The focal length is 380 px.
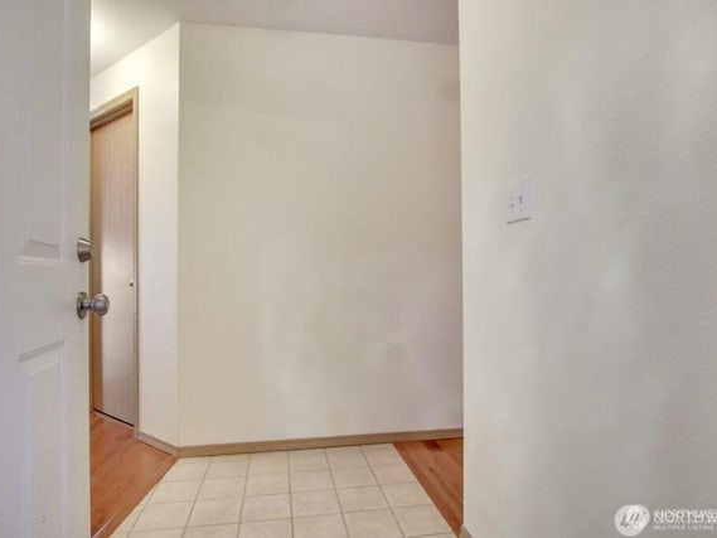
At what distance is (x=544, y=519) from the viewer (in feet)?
3.33

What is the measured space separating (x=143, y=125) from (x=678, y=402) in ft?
8.84

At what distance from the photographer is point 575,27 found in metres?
0.91

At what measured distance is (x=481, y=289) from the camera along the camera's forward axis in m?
1.31

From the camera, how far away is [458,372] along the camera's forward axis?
7.99ft

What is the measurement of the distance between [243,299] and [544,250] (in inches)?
65.8

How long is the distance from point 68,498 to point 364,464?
1529 millimetres

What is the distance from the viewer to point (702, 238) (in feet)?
2.12

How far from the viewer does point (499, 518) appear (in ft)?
3.98

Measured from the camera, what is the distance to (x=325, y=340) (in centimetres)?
227

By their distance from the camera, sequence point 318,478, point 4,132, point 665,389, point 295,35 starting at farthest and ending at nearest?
1. point 295,35
2. point 318,478
3. point 665,389
4. point 4,132

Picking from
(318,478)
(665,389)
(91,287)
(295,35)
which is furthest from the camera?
(91,287)

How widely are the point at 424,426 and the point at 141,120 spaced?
2581 millimetres

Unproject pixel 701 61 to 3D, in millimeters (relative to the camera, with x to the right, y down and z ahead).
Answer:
(570, -346, 646)

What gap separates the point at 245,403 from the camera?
2169 millimetres

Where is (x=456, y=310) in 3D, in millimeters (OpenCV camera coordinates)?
(631, 269, 2448)

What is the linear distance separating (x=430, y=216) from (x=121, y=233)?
2.07 metres

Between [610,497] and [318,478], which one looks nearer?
[610,497]

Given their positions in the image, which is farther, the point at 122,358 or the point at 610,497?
the point at 122,358

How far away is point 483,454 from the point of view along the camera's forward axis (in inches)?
51.5

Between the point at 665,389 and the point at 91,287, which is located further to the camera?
the point at 91,287

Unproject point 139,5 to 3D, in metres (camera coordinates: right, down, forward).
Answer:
(-1.15, -1.38, 1.94)

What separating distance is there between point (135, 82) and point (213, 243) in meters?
1.18
